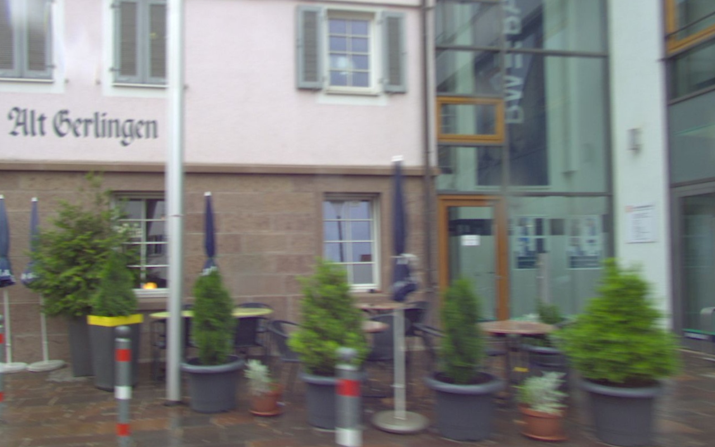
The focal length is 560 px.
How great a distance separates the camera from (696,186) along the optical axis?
8.11 meters

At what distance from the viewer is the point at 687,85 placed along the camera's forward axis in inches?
346

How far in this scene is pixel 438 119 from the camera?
847 centimetres

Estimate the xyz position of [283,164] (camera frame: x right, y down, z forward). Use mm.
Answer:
(-1052, -808, 7830)

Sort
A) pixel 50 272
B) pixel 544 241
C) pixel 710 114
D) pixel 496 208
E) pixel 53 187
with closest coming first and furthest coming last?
pixel 50 272, pixel 53 187, pixel 710 114, pixel 496 208, pixel 544 241

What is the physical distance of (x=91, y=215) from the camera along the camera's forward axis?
248 inches

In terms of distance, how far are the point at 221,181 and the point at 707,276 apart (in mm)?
6941

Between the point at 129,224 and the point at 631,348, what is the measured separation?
7.84m

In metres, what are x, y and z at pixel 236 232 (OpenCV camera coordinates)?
(-1.70, 0.12, 7.65)

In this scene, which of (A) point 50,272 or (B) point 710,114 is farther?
(B) point 710,114

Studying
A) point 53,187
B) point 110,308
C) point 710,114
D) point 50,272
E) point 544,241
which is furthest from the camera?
point 544,241

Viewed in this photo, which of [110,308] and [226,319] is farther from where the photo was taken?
[226,319]

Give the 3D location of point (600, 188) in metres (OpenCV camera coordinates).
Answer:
(4.13, -0.58, 10.08)

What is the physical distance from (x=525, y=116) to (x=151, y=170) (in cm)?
698

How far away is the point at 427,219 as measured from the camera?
833cm

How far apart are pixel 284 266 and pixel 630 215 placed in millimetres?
5564

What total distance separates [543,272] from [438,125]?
3.77 metres

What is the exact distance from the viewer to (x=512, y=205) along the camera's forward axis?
9105 mm

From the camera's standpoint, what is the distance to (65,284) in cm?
593

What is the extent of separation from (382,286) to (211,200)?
3.05m

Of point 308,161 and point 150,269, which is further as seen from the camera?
point 308,161

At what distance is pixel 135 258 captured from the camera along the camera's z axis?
21.1 feet

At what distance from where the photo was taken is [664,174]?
864 centimetres
